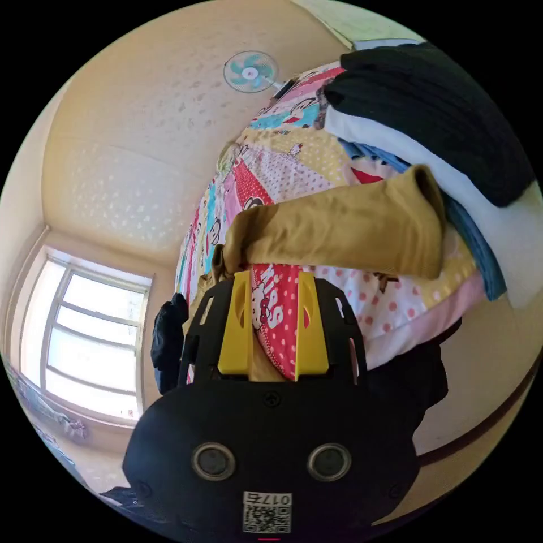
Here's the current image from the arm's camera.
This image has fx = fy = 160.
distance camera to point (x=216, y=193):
99.5 cm.
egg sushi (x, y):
Not visible.
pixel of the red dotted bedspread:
(x=283, y=317)
